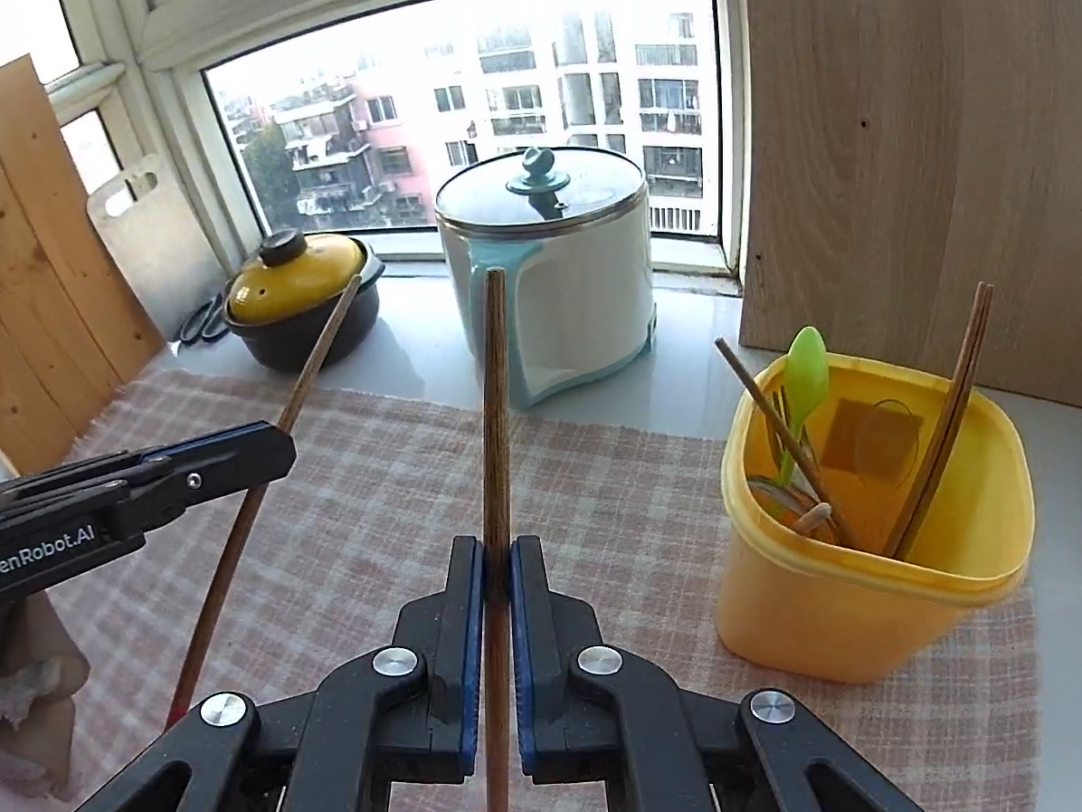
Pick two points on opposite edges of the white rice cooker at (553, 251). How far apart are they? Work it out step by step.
Real size ≈ 18.6 cm
Edges: (528, 150), (585, 382)
Apparent size = √((585 − 528)² + (382 − 150)²) = 239 px
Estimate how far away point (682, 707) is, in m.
0.068
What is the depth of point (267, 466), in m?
0.174
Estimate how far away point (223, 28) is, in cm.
46.2
